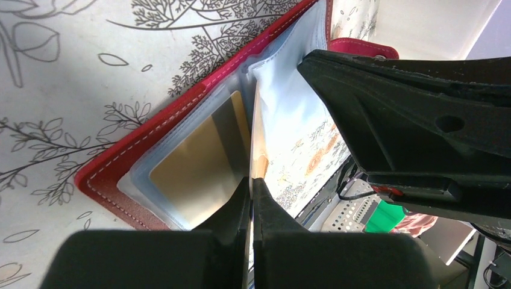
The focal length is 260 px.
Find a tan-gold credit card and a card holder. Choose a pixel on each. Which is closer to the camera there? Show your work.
Tan-gold credit card: at (197, 176), depth ≈ 12.6 cm
Card holder: at (100, 174), depth ≈ 9.0 cm
Compare the depths: 9.0 < 12.6
Answer: card holder
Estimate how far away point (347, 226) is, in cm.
62.5
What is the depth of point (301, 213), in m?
0.406
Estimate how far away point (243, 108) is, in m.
0.135
